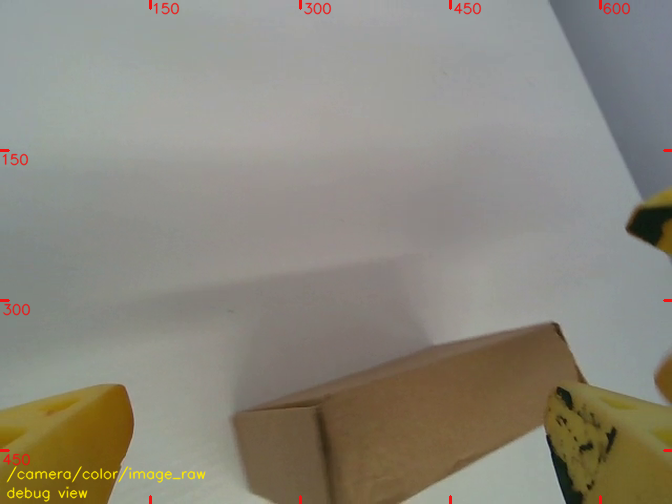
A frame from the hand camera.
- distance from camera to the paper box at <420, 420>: 156mm
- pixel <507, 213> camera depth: 401mm
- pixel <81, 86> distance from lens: 236mm
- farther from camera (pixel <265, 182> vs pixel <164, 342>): pixel <265, 182>
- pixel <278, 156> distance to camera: 289mm
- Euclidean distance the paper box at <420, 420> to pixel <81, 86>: 253mm
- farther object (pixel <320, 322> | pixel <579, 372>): pixel <320, 322>
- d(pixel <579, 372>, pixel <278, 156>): 224mm
